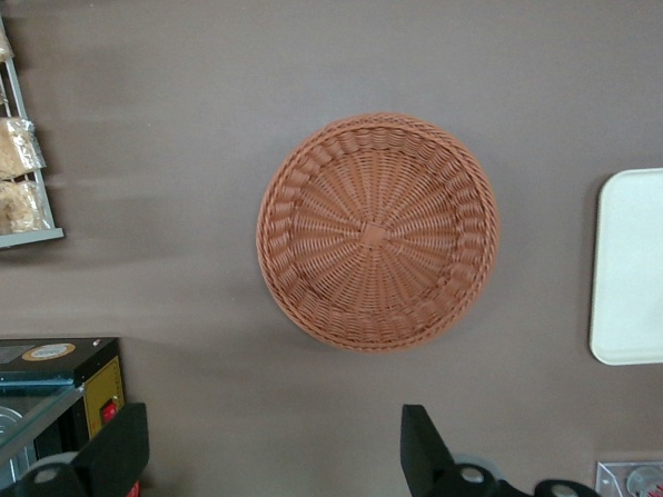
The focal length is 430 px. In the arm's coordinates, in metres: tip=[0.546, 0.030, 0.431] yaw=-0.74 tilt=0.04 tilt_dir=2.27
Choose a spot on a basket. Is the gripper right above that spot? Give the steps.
Basket: at (377, 221)
Spot straight below the gripper: (310, 261)
Error right in the image ≈ 0.089 m
Error up in the image ≈ 0.051 m
Image right, in the arm's axes = (cos(yaw), sin(yaw)) = (cos(-0.74), sin(-0.74)) = (0.738, -0.674)
Image up, in the arm's axes = (-sin(yaw), cos(yaw)) = (0.674, 0.738)
Move = error right × image right + error up × image up = 0.089 × (0.738, -0.674) + 0.051 × (0.674, 0.738) = (0.100, -0.022) m
Target = tip + move = (0.546, 0.030) + (0.100, -0.022) = (0.646, 0.008) m
Distance to move = √(0.100² + (-0.022)²) = 0.102 m
Lined up (within 0.02 m)? 0.102 ≥ 0.02, so no
